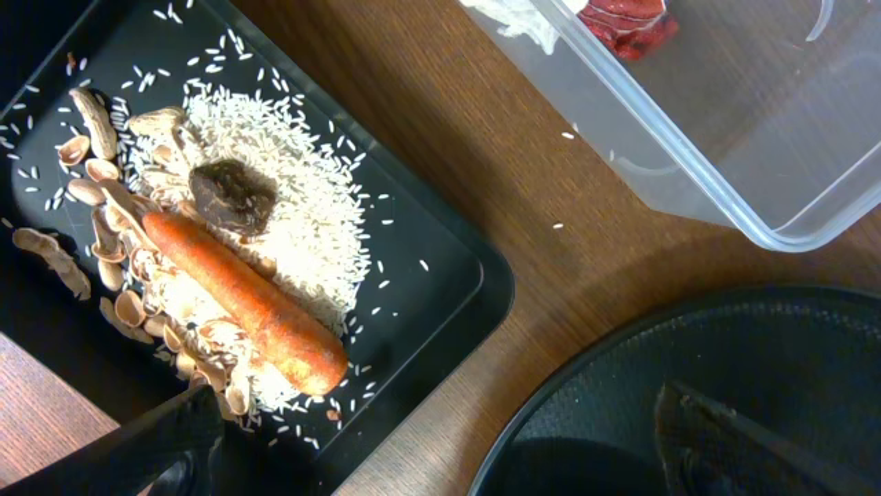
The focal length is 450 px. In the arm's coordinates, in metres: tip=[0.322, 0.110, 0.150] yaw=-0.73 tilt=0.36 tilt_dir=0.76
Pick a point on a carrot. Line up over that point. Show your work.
Carrot: at (298, 345)
Going straight down, the gripper lands at: (432, 283)
Offset right in the image ≈ -0.067 m
Offset up in the image ≈ -0.026 m
Image right, in the arm's axes = (cos(yaw), sin(yaw)) = (cos(-0.73), sin(-0.73)) = (0.745, -0.667)
Image up, in the arm's axes = (-sin(yaw), cos(yaw)) = (0.667, 0.745)
Move = offset right * image right + offset up * image up = -0.067 * (0.745, -0.667) + (-0.026) * (0.667, 0.745) = (-0.067, 0.025) m
Target = tip + move = (0.322, 0.110) + (-0.067, 0.025) = (0.255, 0.135) m
Length of the move = sqrt((-0.067)^2 + 0.025^2) = 0.072 m
Lined up before the move (within 0.02 m)? 0.072 >= 0.02, so no
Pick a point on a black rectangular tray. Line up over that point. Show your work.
Black rectangular tray: at (445, 303)
Going straight down, the gripper lands at: (432, 283)
Offset right in the image ≈ 0.007 m
Offset up in the image ≈ -0.011 m
Image right, in the arm's axes = (cos(yaw), sin(yaw)) = (cos(-0.73), sin(-0.73)) = (0.745, -0.667)
Image up, in the arm's axes = (-sin(yaw), cos(yaw)) = (0.667, 0.745)
Move = offset right * image right + offset up * image up = 0.007 * (0.745, -0.667) + (-0.011) * (0.667, 0.745) = (-0.002, -0.013) m
Target = tip + move = (0.322, 0.110) + (-0.002, -0.013) = (0.320, 0.097) m
Length of the move = sqrt((-0.002)^2 + (-0.013)^2) = 0.013 m
Lined up before the move (within 0.02 m)? 0.013 < 0.02, so yes
